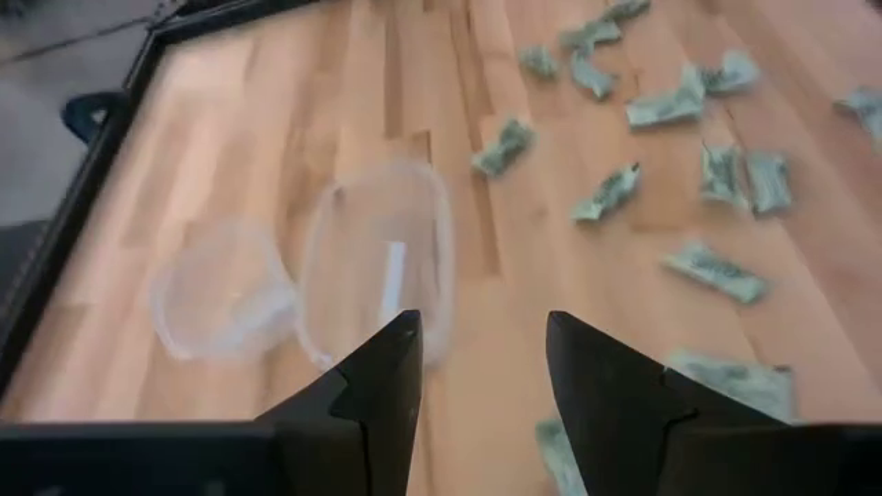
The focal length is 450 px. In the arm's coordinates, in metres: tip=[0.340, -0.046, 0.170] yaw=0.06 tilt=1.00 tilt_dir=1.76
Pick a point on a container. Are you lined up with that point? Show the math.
Container: at (375, 262)
Spot straight below the gripper: (527, 465)
Error right in the picture ≈ -0.096 m
Error up in the picture ≈ 0.143 m
Picture right, in the arm's axes = (cos(yaw), sin(yaw)) = (cos(0.06), sin(0.06)) = (0.998, 0.060)
Picture up, in the arm's axes = (-sin(yaw), cos(yaw)) = (-0.060, 0.998)
Move = error right * picture right + error up * picture up = -0.096 * (0.998, 0.060) + 0.143 * (-0.060, 0.998) = (-0.104, 0.137) m
Goal = tip + move = (0.340, -0.046) + (-0.104, 0.137) = (0.236, 0.091) m
Distance to move = sqrt((-0.104)^2 + 0.137^2) = 0.172 m
Lined up (within 0.02 m)? 0.172 >= 0.02, so no
